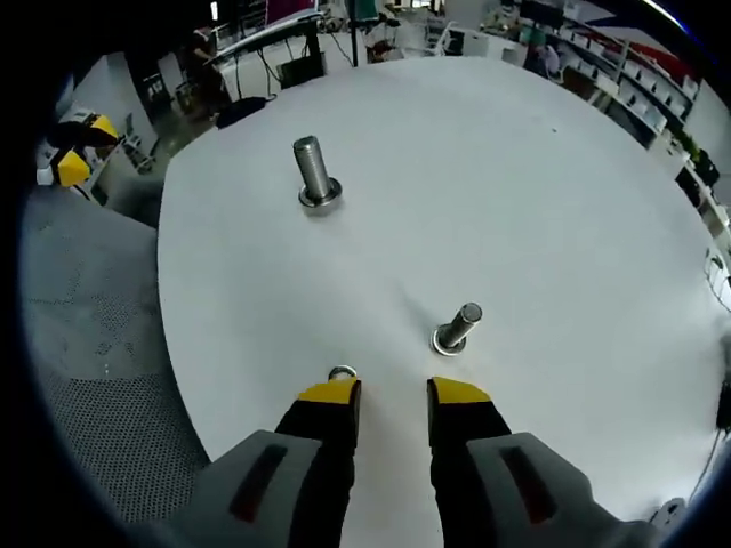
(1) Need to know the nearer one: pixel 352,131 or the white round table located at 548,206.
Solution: The white round table located at 548,206
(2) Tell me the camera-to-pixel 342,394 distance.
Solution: 87 mm
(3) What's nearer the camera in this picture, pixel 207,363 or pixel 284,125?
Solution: Pixel 207,363
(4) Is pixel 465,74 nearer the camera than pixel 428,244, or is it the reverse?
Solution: Pixel 428,244
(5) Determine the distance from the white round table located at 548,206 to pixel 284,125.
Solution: 371 mm
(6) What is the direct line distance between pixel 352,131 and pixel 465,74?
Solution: 422 mm
